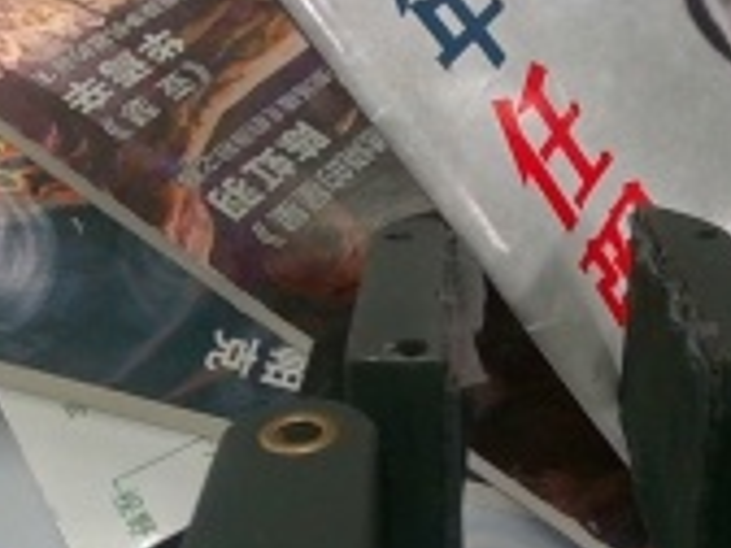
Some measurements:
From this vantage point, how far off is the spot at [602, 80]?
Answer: The depth is 12.5 cm.
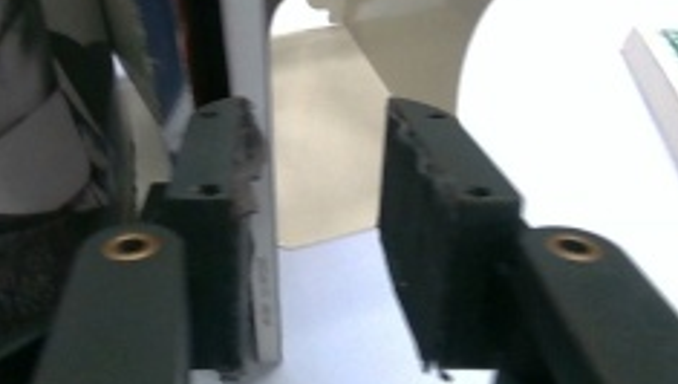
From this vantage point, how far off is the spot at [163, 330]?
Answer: The depth is 6.1 cm.
